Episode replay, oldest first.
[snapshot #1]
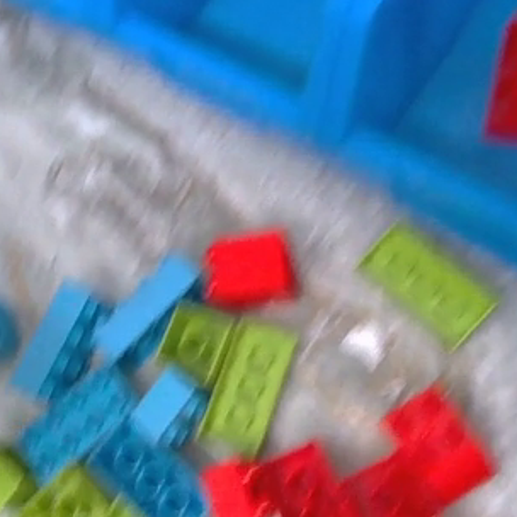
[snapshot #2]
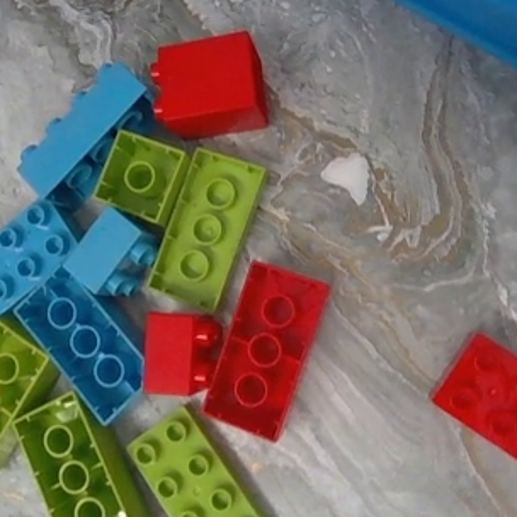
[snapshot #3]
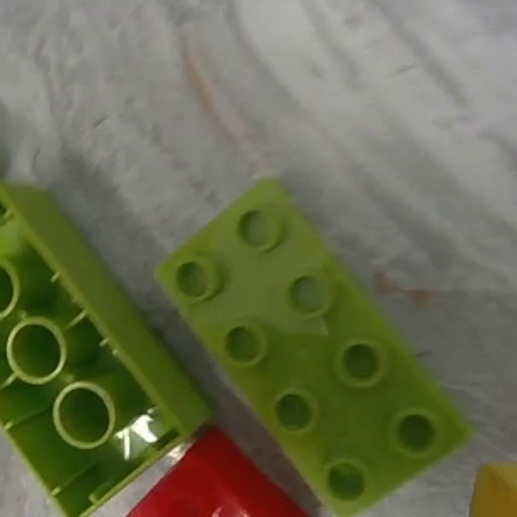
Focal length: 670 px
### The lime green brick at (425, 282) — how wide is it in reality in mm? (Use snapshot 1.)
34

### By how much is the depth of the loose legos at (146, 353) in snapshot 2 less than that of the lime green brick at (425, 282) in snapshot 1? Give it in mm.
74

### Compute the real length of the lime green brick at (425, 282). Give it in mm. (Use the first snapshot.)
65

